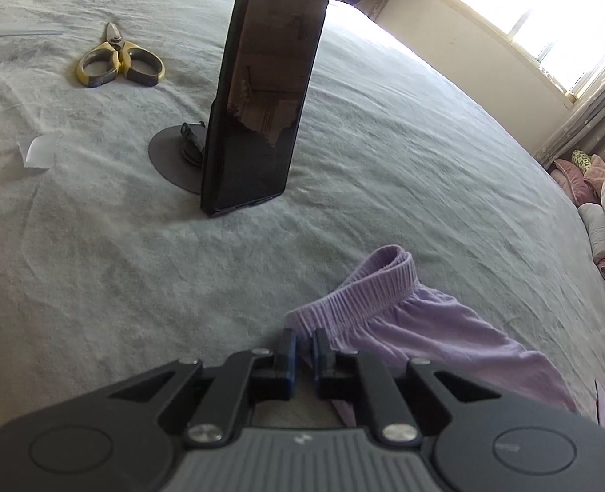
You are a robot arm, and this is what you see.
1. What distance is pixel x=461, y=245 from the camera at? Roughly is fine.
34 centimeters
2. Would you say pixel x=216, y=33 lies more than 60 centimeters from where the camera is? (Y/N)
N
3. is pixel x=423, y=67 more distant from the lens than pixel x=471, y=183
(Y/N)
Y
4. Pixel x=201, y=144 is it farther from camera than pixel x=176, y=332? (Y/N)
Y
